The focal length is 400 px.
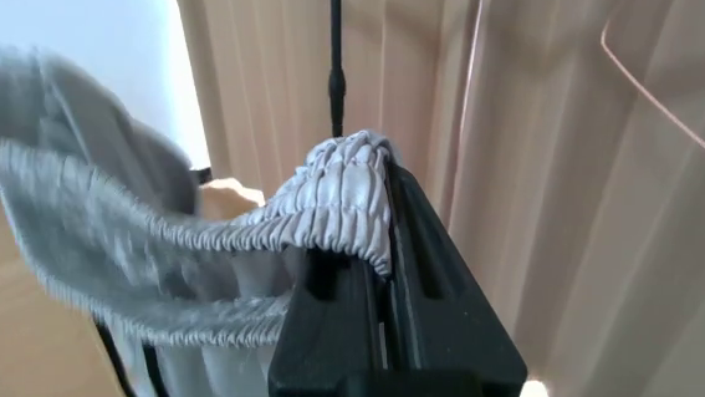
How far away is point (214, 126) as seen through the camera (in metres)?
1.43

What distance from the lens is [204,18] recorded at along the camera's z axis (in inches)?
46.40

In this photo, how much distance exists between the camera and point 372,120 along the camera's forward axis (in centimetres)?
94.6

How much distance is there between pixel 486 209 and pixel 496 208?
21 mm

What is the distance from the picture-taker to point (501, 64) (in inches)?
27.05

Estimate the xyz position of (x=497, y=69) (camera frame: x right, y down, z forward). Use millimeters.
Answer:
(251, -223, 697)

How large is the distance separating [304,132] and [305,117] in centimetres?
4.8

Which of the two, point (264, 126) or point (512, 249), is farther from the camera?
point (264, 126)

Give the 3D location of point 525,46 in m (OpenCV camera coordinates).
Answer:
(0.279, -0.245, 0.652)

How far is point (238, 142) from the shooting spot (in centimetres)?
137.0

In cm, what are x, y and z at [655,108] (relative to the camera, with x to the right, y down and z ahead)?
(43.5, -12.8, 58.2)

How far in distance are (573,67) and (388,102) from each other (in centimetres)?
36.5

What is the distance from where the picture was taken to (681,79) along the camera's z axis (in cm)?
54.8

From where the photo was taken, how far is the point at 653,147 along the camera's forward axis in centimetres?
60.8

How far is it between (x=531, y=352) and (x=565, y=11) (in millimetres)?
721

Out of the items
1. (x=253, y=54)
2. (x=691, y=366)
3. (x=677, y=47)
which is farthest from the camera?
(x=253, y=54)

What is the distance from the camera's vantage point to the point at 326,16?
34.42 inches

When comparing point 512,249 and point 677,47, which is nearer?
point 677,47

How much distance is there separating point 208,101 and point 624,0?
1207mm

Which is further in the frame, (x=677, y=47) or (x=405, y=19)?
(x=405, y=19)

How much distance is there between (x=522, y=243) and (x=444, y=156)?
23.9 centimetres

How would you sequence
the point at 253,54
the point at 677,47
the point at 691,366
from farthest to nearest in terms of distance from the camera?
the point at 253,54, the point at 691,366, the point at 677,47

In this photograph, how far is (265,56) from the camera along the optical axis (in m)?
1.09
